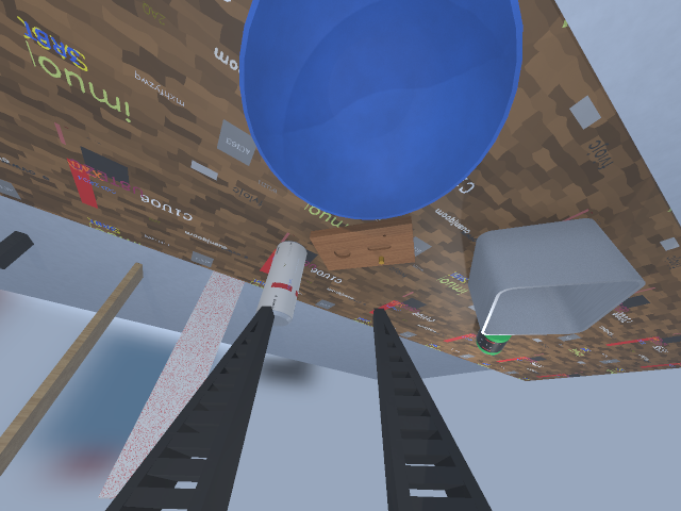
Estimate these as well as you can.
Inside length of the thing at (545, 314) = 161 mm
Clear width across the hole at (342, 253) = 28 mm
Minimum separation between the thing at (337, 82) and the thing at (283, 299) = 146 mm
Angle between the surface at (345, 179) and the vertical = 35°
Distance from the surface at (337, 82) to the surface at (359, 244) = 212 mm
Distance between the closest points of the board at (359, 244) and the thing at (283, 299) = 25 mm
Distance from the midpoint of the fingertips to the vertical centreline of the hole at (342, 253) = 204 mm
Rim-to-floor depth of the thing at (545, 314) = 91 mm
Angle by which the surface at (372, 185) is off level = 56°
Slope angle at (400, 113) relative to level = 1°
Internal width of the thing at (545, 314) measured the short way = 135 mm
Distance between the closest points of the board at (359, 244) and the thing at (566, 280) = 93 mm
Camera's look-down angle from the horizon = 37°
